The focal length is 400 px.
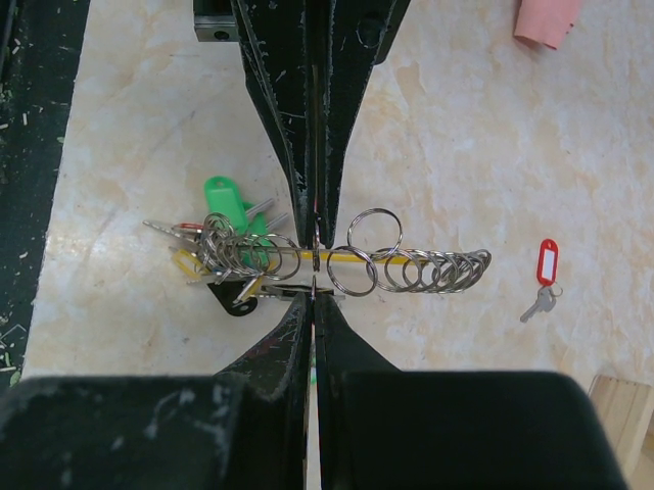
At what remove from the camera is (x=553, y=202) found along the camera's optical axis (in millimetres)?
415

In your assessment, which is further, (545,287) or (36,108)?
(545,287)

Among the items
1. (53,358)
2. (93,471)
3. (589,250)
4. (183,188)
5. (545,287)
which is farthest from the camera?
(589,250)

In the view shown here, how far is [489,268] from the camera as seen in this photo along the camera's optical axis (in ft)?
1.215

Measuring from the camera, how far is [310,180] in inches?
5.47

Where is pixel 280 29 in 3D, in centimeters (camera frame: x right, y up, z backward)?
(-1.3, 6.0, -10.8)

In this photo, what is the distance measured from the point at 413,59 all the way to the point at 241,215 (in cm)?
21.4

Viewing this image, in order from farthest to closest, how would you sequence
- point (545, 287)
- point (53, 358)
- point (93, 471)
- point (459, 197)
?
point (545, 287) → point (459, 197) → point (53, 358) → point (93, 471)

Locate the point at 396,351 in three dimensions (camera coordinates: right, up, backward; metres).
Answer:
(0.057, -0.083, -0.323)

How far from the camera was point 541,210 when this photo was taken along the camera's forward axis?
406 millimetres

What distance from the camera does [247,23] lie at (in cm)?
10.7

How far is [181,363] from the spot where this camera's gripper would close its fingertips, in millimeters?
150

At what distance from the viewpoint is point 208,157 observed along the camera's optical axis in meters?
0.273

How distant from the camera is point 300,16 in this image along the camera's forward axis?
10.7 centimetres

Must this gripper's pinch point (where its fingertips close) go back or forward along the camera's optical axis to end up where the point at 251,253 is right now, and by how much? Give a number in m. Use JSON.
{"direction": "forward", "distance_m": 0.024}

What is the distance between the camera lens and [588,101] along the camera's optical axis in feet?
1.483

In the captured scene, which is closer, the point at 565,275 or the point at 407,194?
the point at 407,194

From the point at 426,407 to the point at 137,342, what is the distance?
252 mm

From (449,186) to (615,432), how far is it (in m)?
0.281

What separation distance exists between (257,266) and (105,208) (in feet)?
0.428

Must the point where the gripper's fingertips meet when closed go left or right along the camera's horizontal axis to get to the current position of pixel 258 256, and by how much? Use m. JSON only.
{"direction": "left", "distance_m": 0.027}

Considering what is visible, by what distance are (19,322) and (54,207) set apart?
0.234 feet

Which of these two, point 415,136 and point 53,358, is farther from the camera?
point 415,136

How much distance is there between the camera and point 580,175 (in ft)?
1.434

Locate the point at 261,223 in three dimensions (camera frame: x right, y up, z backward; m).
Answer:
(-0.046, 0.018, -0.281)

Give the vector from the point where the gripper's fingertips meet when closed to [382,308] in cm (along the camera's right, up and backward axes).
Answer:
(4.8, -2.8, -17.1)

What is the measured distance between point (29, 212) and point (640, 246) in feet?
1.977
